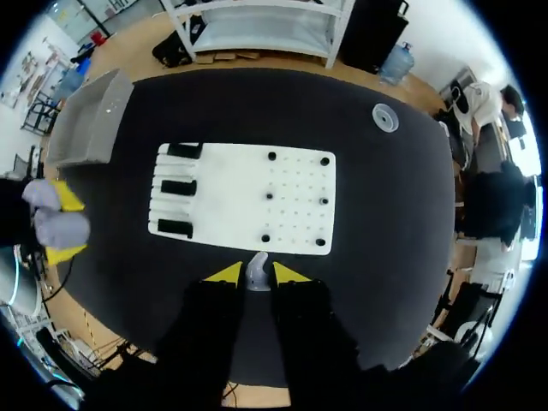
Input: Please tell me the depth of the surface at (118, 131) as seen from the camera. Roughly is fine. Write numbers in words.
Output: twenty-nine centimetres
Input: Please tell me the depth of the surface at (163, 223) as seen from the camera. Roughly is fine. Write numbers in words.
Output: twenty-four centimetres
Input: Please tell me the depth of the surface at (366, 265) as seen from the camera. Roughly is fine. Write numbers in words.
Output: twenty-five centimetres
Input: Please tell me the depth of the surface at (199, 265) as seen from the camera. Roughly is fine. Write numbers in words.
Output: twenty-six centimetres
